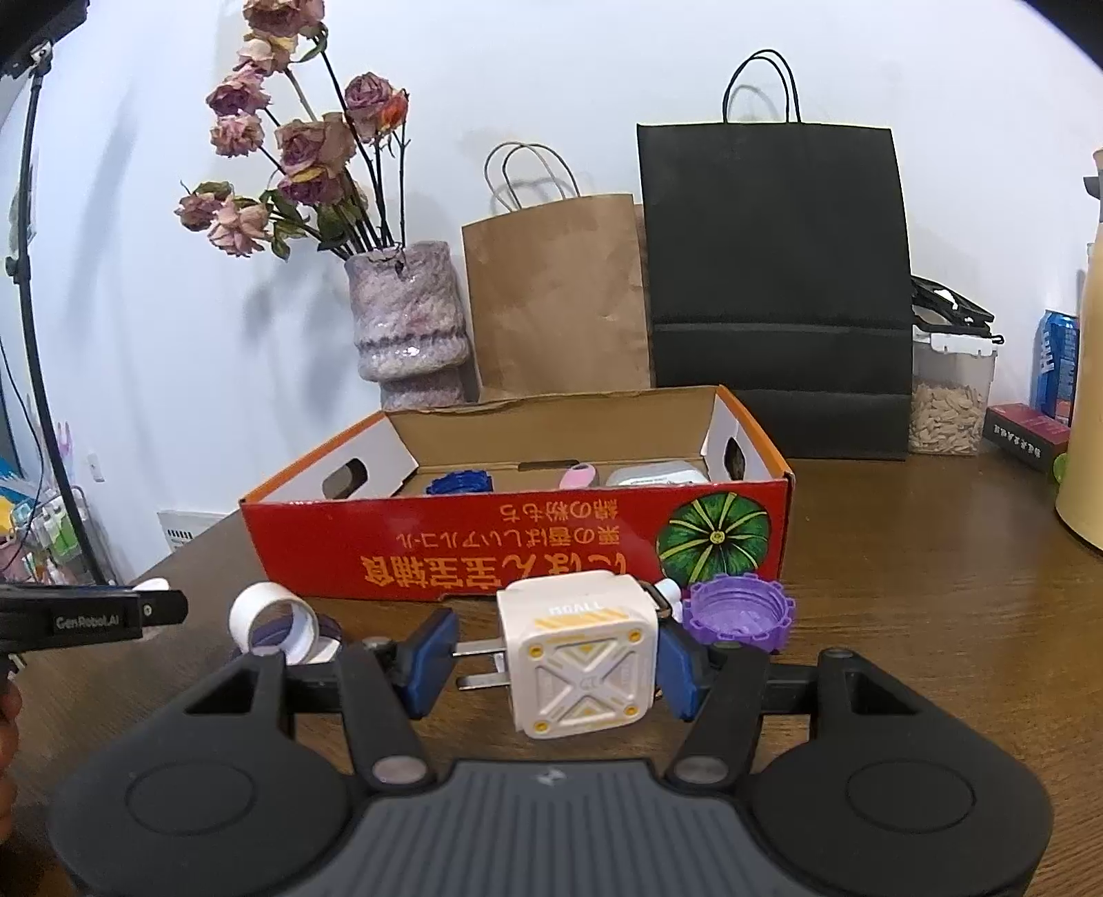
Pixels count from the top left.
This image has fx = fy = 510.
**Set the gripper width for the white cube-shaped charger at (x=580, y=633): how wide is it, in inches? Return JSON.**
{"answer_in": 1.4}

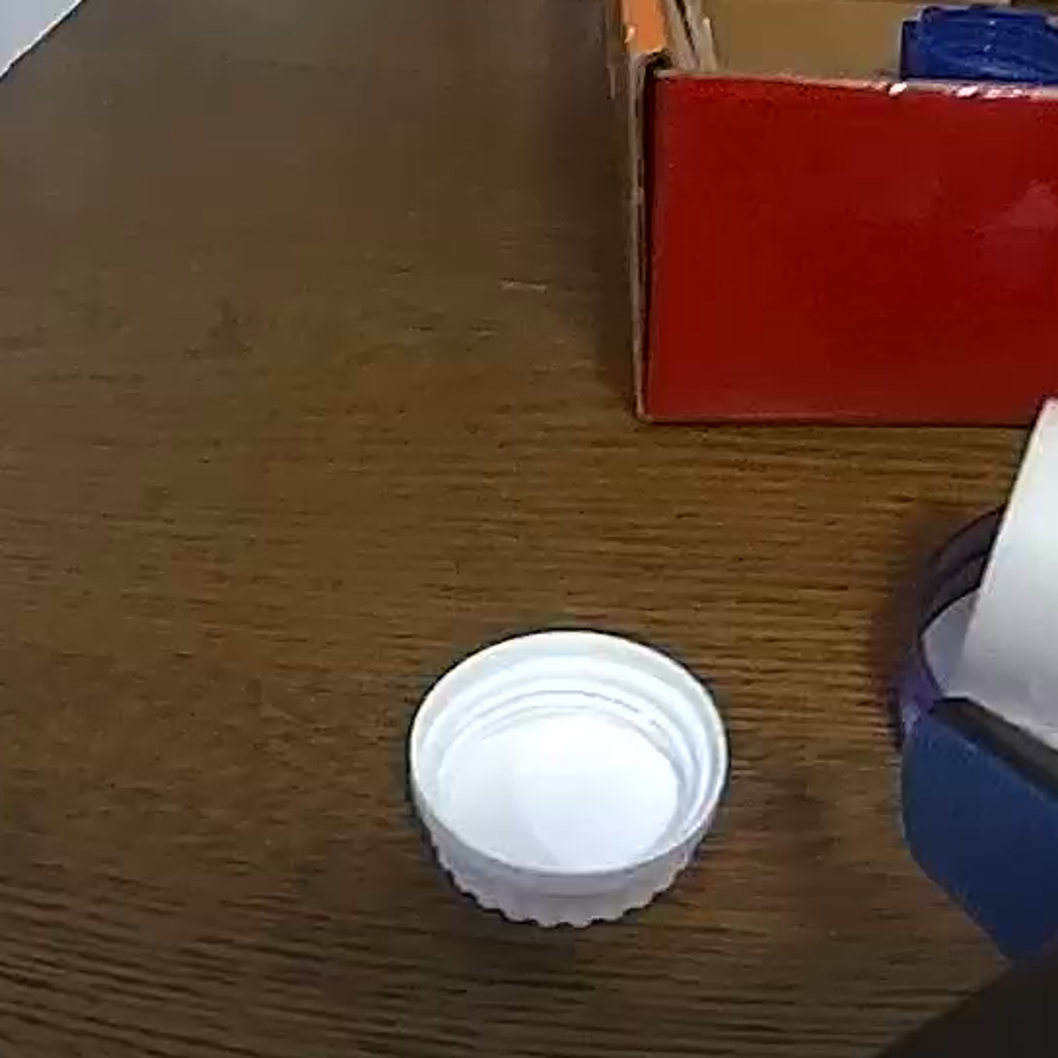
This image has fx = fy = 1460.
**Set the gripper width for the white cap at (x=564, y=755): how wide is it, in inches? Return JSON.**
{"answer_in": 1.6}

